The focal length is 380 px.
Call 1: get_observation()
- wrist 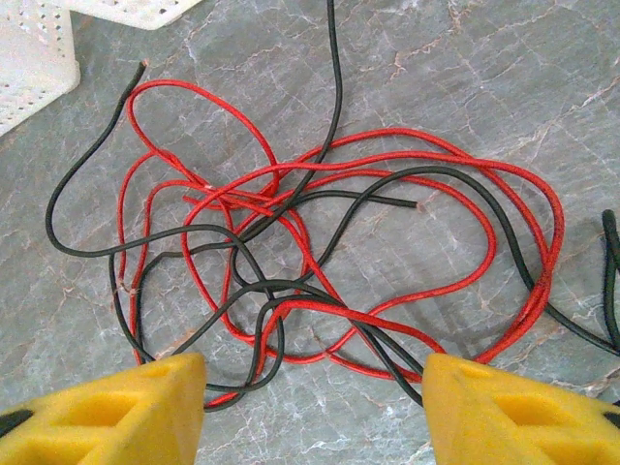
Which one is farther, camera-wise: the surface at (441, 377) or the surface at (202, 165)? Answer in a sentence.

Measured from the camera, the farther of the surface at (441, 377) and the surface at (202, 165) is the surface at (202, 165).

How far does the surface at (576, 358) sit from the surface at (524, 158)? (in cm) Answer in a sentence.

A string stretched from the surface at (524, 158) to the surface at (576, 358) would measure 8.3 centimeters.

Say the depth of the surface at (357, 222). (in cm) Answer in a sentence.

The z-distance from the camera to the surface at (357, 222) is 19.1 centimeters.

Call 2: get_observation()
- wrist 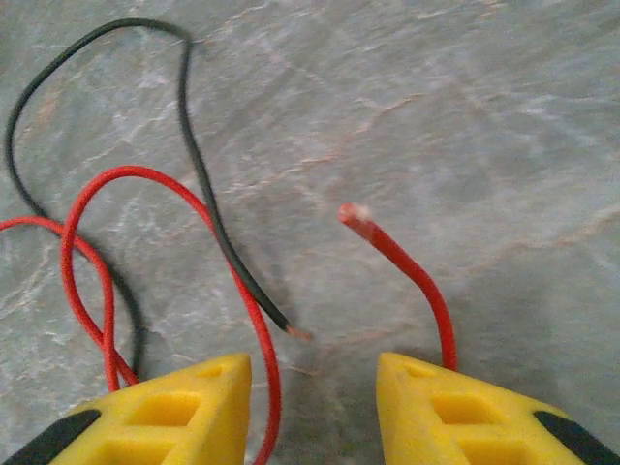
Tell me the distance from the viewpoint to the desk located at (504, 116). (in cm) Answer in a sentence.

Seen from the camera, the desk located at (504, 116) lies at a depth of 9.9 centimeters.

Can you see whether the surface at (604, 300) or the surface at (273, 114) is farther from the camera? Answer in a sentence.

As for the surface at (604, 300) and the surface at (273, 114), the farther away is the surface at (273, 114).

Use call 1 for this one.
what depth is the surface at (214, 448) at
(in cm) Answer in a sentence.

From the lens, the surface at (214, 448) is about 22.0 centimeters away.

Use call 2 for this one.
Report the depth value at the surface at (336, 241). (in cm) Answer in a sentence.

Measured from the camera, the surface at (336, 241) is 10.9 centimeters away.

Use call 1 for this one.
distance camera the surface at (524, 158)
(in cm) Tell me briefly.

The surface at (524, 158) sits 16.0 centimeters from the camera.

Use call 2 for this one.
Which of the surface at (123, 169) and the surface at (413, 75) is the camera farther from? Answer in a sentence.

Of the surface at (123, 169) and the surface at (413, 75), the more remote from the camera is the surface at (123, 169).

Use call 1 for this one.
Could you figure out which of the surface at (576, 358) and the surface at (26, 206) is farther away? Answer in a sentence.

Measured from the camera, the farther of the surface at (576, 358) and the surface at (26, 206) is the surface at (26, 206).

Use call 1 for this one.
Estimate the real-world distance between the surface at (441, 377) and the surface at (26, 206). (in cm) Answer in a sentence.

The estimated distance from the surface at (26, 206) to the surface at (441, 377) is 36.9 centimeters.

